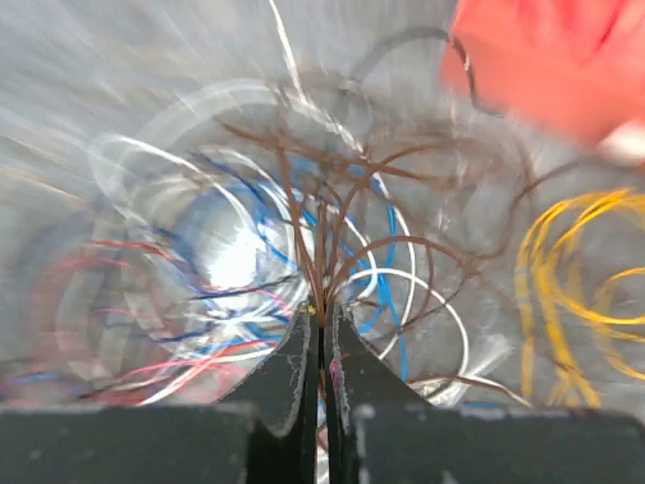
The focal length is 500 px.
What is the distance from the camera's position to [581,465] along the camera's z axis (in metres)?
0.03

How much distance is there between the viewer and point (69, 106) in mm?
274

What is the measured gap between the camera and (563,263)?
24.1 cm

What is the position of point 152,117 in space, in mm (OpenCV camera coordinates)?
(-91, -67, 269)

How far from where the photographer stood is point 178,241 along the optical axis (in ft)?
0.86

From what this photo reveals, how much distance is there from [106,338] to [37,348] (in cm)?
3.8

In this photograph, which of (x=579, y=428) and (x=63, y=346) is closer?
(x=579, y=428)

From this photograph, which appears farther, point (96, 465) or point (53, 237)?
point (53, 237)

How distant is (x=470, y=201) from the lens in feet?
0.81

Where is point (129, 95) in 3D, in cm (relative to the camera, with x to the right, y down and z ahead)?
(-10.4, -7.9, 27.1)

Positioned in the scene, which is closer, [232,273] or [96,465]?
[96,465]

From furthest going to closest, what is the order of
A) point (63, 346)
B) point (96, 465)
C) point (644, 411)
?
point (63, 346) > point (644, 411) > point (96, 465)

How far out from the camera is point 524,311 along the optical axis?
240 millimetres

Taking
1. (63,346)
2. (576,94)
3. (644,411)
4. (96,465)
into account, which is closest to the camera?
(96,465)

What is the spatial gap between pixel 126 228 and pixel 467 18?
0.19 meters

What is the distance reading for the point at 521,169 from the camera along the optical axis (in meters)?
0.25

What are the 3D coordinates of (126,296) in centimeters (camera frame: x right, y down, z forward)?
(-10.2, 2.8, 26.1)

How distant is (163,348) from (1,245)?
106mm

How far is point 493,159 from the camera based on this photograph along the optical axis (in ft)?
0.82

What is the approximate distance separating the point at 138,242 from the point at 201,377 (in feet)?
0.25

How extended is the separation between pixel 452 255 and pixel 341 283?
0.06 meters

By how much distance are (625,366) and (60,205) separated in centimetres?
29.8

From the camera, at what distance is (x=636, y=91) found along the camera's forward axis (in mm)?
186
